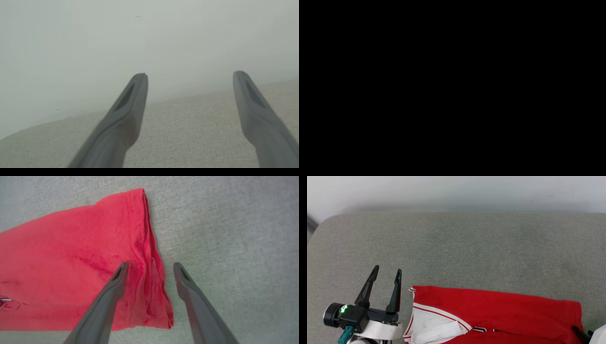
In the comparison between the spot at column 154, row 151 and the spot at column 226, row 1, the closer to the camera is the spot at column 154, row 151.
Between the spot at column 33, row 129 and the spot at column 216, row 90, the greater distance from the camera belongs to the spot at column 216, row 90.
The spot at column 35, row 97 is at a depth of 68.6 centimeters.
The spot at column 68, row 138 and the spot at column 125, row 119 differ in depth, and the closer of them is the spot at column 125, row 119.
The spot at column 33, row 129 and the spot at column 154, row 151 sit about 29.7 centimeters from each other.
